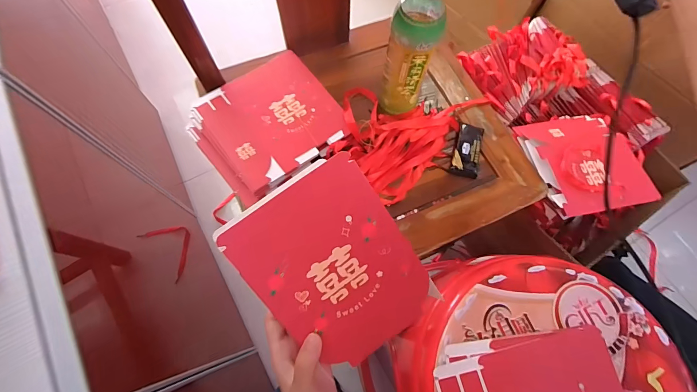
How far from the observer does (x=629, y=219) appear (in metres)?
0.721

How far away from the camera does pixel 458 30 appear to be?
100.9 centimetres

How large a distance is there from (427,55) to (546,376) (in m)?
0.379

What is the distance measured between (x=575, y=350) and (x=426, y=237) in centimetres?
20.2

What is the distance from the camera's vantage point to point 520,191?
478mm

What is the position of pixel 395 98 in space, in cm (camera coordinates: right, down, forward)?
(6.9, -14.3, 47.1)

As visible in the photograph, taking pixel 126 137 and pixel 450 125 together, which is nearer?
pixel 450 125

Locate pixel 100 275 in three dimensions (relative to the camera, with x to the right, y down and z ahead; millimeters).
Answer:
(-583, 188, 753)

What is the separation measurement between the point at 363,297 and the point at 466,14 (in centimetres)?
98.6

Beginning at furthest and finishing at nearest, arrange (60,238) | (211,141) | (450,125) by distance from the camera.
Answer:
(60,238) > (450,125) > (211,141)

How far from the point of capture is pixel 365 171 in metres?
0.462

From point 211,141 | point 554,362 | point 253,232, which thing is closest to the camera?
point 253,232

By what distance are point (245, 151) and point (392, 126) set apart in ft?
0.728

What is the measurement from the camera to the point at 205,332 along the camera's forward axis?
0.908 meters

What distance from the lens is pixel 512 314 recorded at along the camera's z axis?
0.358 meters

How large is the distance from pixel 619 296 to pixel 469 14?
2.895ft

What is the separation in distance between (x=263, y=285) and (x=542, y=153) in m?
0.510

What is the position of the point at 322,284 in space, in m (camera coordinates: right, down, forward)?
(-0.022, 0.076, 0.276)

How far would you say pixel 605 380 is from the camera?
0.334 meters

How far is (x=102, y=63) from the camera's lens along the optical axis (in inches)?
29.70

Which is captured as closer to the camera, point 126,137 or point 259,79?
point 259,79

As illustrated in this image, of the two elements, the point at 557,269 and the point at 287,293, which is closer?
the point at 287,293

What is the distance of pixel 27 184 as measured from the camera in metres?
0.323
